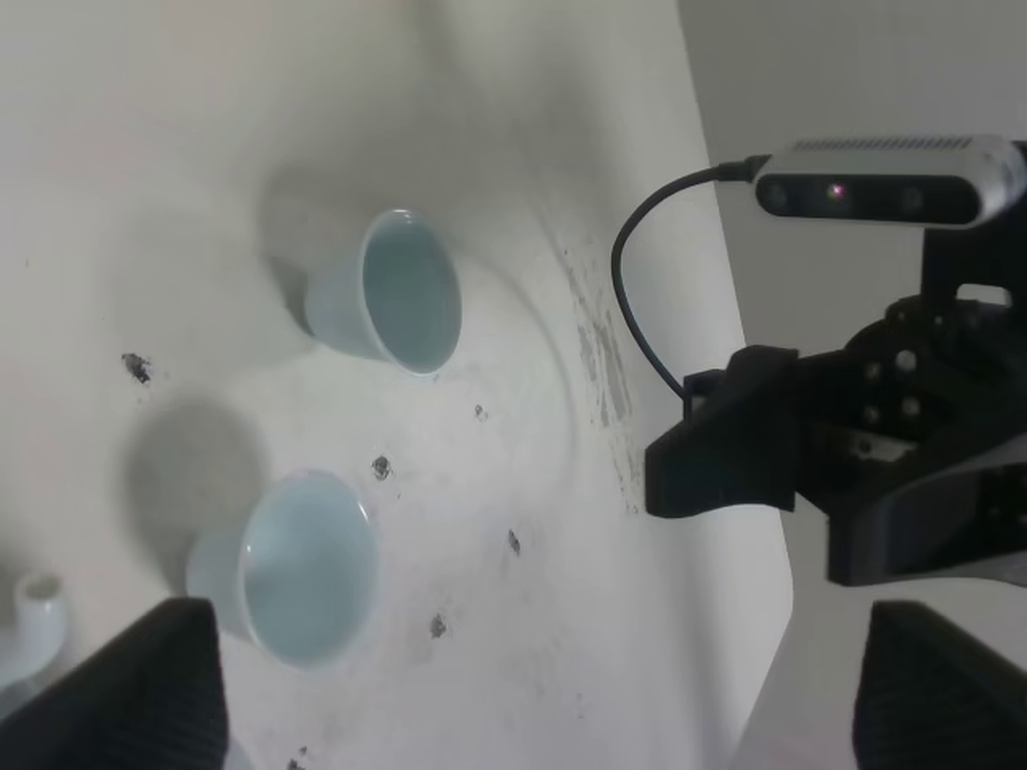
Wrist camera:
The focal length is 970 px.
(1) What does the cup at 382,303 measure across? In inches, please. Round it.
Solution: 2 in
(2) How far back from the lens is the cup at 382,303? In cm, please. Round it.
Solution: I'd say 36 cm.
